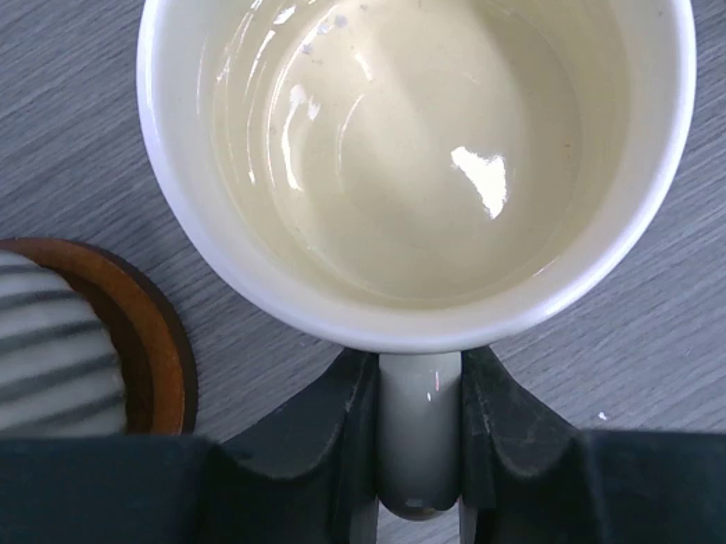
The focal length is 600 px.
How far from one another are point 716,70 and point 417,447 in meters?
0.172

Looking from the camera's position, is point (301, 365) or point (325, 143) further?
point (301, 365)

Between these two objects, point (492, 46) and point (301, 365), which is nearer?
point (492, 46)

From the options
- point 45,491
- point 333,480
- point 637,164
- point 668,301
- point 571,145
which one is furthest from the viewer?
point 668,301

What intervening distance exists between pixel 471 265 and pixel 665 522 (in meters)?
0.100

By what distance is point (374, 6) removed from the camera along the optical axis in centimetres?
13.1

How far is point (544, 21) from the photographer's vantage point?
12.1 cm

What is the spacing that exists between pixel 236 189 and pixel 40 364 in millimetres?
81

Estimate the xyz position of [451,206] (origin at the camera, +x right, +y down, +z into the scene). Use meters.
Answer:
(0.020, -0.014, 0.130)

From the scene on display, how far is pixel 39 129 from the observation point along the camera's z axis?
0.230 meters

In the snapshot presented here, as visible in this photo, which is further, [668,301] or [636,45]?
[668,301]

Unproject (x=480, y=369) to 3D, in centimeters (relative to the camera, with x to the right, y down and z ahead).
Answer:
(2.3, 1.9, 11.2)

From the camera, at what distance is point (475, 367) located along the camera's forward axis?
0.371 ft

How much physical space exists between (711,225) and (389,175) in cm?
13.0

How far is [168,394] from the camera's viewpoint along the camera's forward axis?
21.1 centimetres

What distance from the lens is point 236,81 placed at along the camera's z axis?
0.407ft

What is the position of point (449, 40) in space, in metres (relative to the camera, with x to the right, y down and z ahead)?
(0.019, -0.050, 0.129)

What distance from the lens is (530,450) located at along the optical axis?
0.075m

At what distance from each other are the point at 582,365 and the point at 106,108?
192 mm

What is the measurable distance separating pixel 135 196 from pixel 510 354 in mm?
145

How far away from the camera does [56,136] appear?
22.9cm

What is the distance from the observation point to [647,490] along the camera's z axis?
0.101 feet

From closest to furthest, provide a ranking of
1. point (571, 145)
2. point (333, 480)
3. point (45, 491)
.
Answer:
point (45, 491)
point (333, 480)
point (571, 145)
